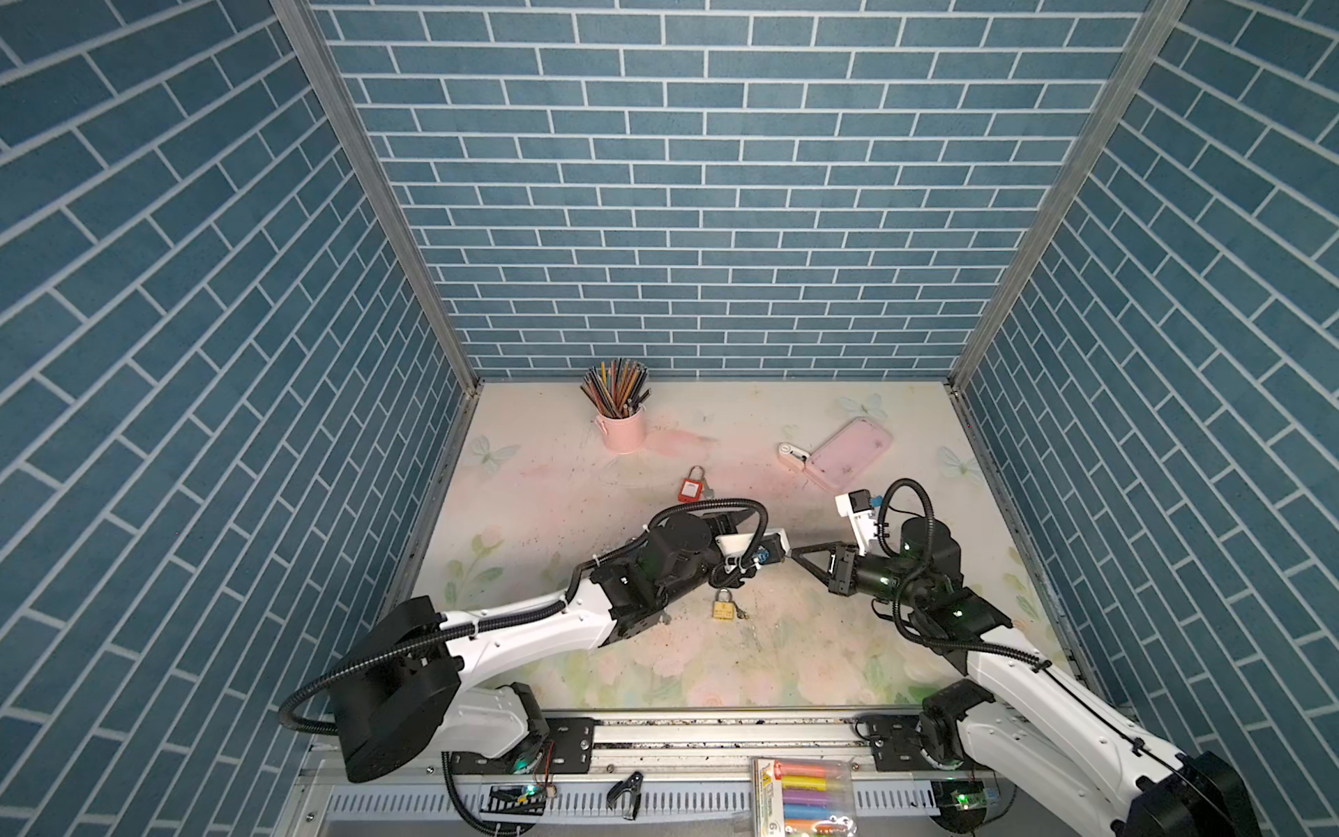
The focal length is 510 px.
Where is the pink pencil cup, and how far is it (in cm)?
(622, 435), 104.3 cm
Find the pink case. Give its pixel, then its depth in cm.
(859, 442), 110.2 cm
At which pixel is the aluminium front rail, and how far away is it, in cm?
(616, 748), 76.4 cm
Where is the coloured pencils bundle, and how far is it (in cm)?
(618, 388), 105.4 cm
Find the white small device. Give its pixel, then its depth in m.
(784, 448), 1.080 m
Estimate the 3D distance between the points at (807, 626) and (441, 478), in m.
0.81
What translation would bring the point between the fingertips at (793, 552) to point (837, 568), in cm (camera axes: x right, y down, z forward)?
5.1, 0.9, -5.6
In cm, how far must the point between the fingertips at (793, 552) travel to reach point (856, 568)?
10.3
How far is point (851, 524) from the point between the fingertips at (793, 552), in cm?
10.5
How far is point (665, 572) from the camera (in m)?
0.60
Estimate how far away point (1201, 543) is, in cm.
67.2
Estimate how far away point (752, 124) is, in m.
0.83
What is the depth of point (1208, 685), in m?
0.66
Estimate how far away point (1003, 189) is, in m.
0.92
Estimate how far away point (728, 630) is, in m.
0.86
